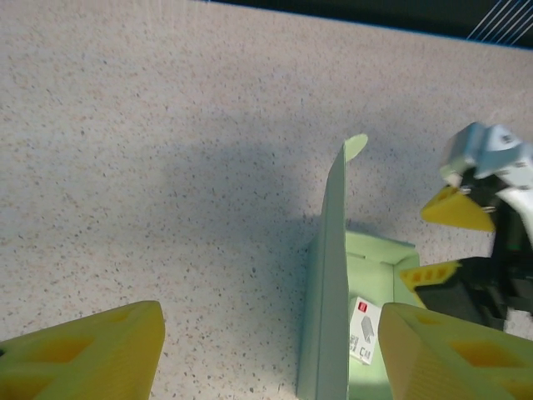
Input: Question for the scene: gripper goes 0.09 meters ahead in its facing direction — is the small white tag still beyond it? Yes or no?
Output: Yes.
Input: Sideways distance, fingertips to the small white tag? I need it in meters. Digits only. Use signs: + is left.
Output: -0.093
